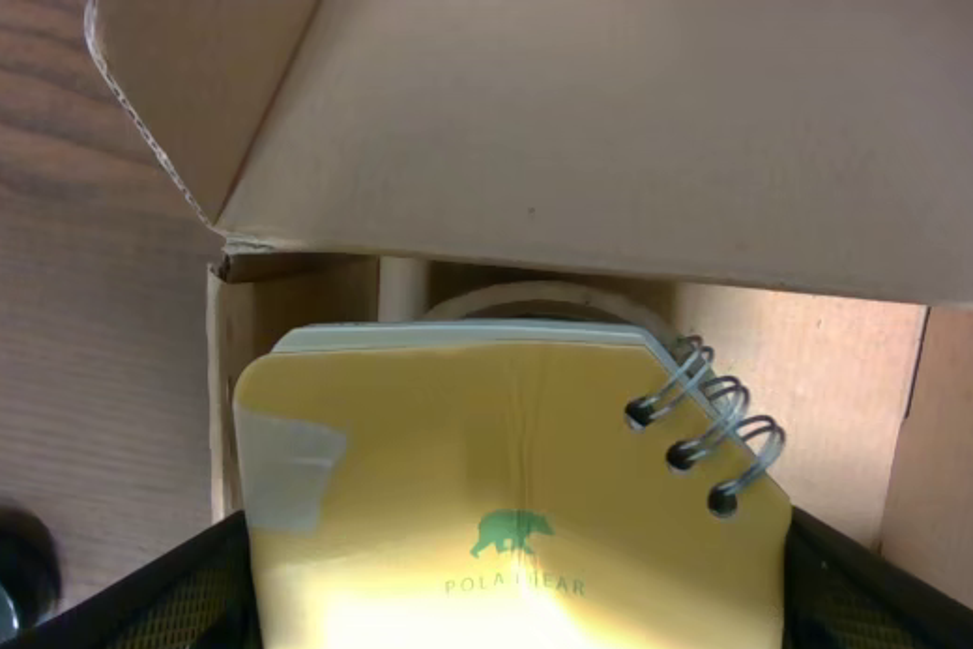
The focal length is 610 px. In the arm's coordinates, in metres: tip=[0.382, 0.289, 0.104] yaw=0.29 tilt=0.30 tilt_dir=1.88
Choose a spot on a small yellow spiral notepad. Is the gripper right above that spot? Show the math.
Small yellow spiral notepad: pixel (485, 539)
Going straight down, the gripper lands at: (519, 556)
Offset right in the image ≈ -0.005 m
Offset up in the image ≈ 0.006 m
Image right, in the arm's axes = (cos(yaw), sin(yaw)) = (cos(0.29), sin(0.29)) = (0.958, 0.286)
Image up, in the arm's axes = (-sin(yaw), cos(yaw)) = (-0.286, 0.958)
Move = offset right · image right + offset up · image up = -0.005 · (0.958, 0.286) + 0.006 · (-0.286, 0.958) = (-0.007, 0.004) m
Target = tip + move = (0.382, 0.289) + (-0.007, 0.004) = (0.375, 0.293) m
Distance to move = √((-0.007)² + 0.004²) = 0.008 m
Lined up (within 0.02 m)? 0.008 < 0.02, so yes
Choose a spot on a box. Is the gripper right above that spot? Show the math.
Box: pixel (848, 148)
Going straight down, the gripper lands at: (519, 556)
Offset right in the image ≈ 0.066 m
Offset up in the image ≈ 0.069 m
Image right, in the arm's axes = (cos(yaw), sin(yaw)) = (cos(0.29), sin(0.29)) = (0.958, 0.286)
Image up, in the arm's axes = (-sin(yaw), cos(yaw)) = (-0.286, 0.958)
Move = offset right · image right + offset up · image up = 0.066 · (0.958, 0.286) + 0.069 · (-0.286, 0.958) = (0.043, 0.085) m
Target = tip + move = (0.382, 0.289) + (0.043, 0.085) = (0.425, 0.374) m
Distance to move = √(0.043² + 0.085²) = 0.095 m
Lined up (within 0.02 m)? 0.095 ≥ 0.02, so no
